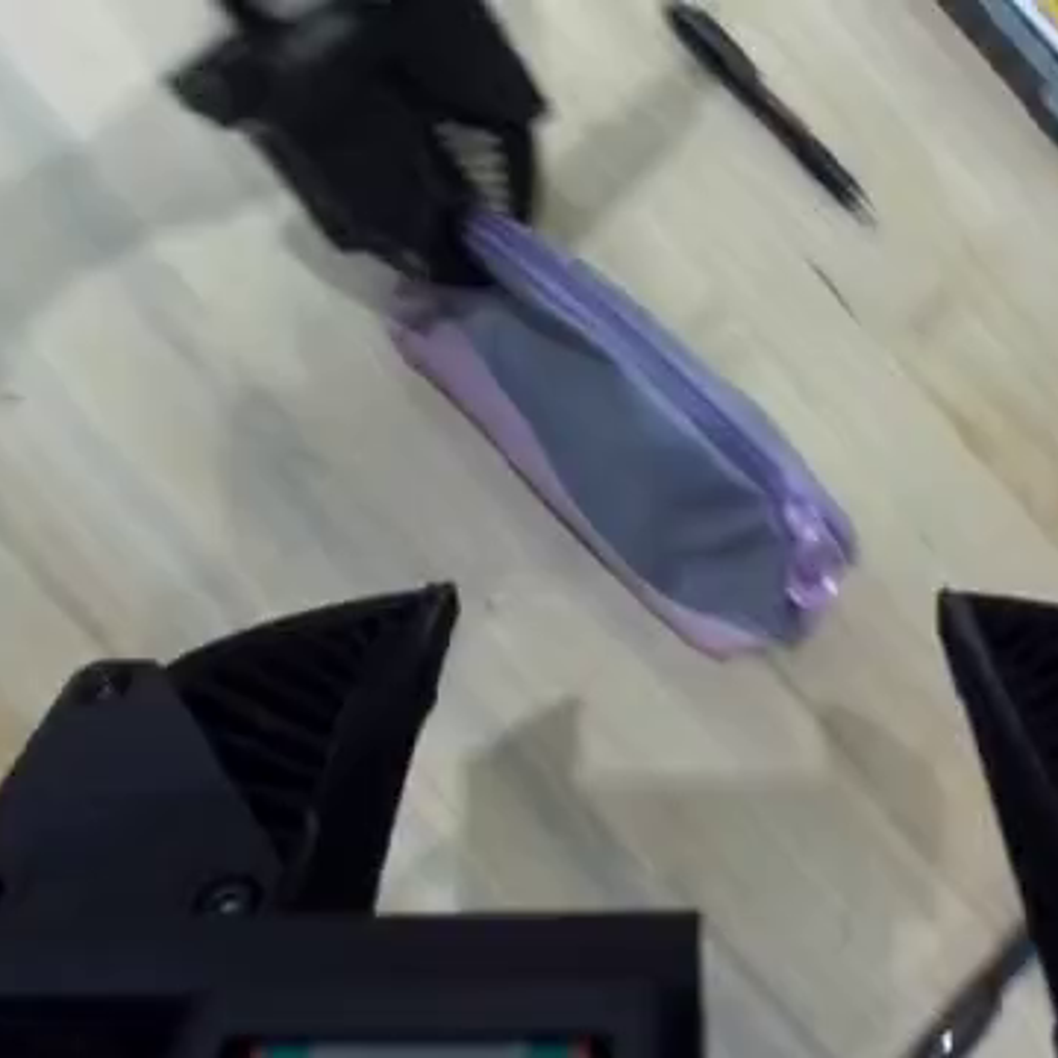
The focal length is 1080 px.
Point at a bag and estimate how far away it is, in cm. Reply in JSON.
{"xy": [612, 442], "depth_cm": 40.3}
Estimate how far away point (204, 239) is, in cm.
47.2
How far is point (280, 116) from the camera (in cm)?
33.5
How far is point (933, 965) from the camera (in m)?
0.45
